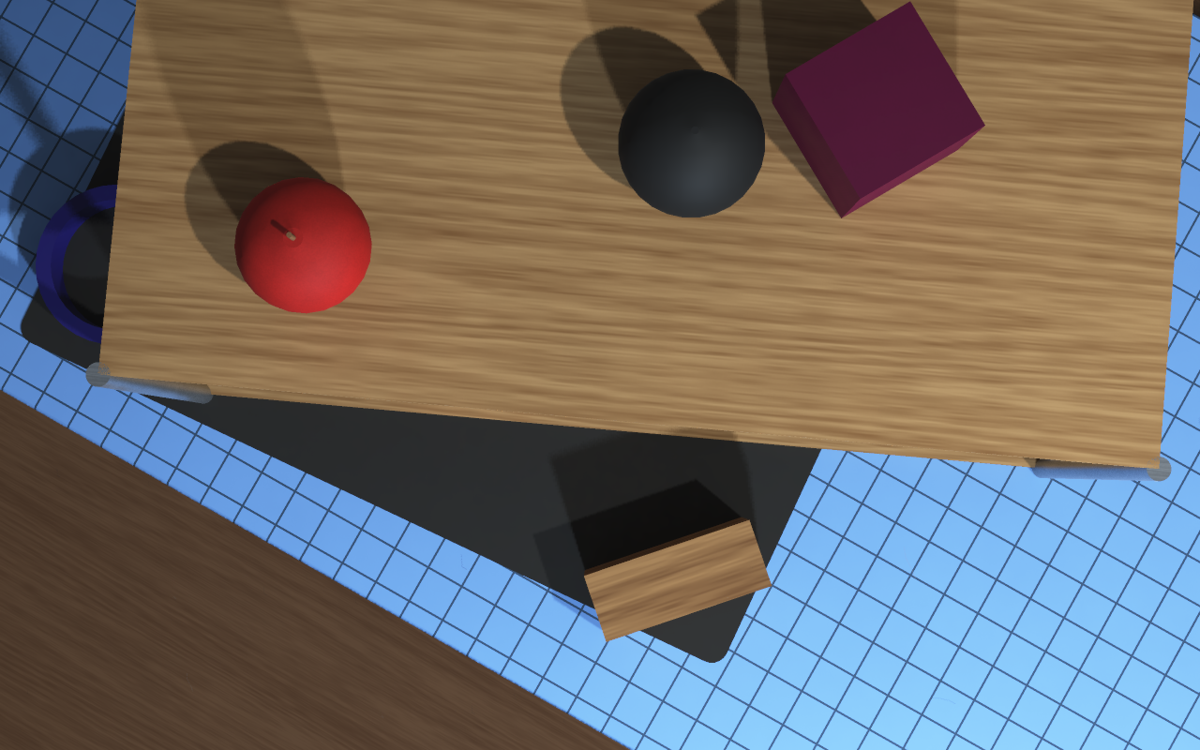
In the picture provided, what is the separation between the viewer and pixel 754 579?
1.029 meters

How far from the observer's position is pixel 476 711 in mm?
1797

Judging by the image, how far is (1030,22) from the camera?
871mm

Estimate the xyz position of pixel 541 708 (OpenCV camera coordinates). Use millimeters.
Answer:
(-57, 325, 1797)

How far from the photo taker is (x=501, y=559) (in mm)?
1087

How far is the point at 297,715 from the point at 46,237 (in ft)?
2.736

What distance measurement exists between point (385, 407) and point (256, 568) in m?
0.769

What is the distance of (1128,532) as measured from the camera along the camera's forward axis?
1088 millimetres

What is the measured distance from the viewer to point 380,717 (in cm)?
179.7

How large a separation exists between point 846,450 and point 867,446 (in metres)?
0.013

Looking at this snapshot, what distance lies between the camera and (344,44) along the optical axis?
2.856 feet

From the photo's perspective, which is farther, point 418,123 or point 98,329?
point 98,329

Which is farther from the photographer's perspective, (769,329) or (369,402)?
(369,402)

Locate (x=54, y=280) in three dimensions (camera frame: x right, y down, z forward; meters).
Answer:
(-0.318, -0.055, 1.076)

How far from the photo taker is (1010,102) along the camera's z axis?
0.869m

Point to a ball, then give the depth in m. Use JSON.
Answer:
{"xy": [691, 143], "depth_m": 0.801}

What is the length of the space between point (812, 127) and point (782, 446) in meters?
0.316
